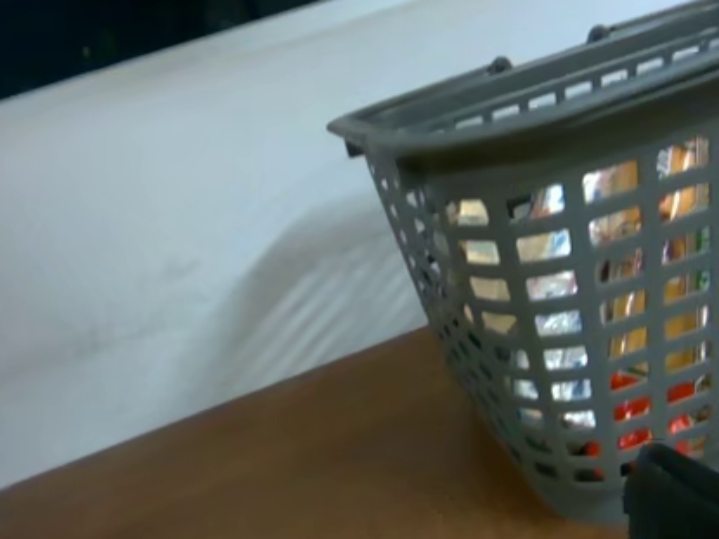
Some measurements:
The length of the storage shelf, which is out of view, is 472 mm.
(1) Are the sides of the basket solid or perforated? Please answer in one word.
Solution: Perforated
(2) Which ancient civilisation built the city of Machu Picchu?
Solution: The Inca civilisation
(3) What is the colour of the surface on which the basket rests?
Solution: Brown
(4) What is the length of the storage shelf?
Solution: 472 mm
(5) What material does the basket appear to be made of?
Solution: Plastic
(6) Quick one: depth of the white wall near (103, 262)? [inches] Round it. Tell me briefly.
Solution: In camera coordinates, the white wall near (103, 262) has a depth of 23 in.
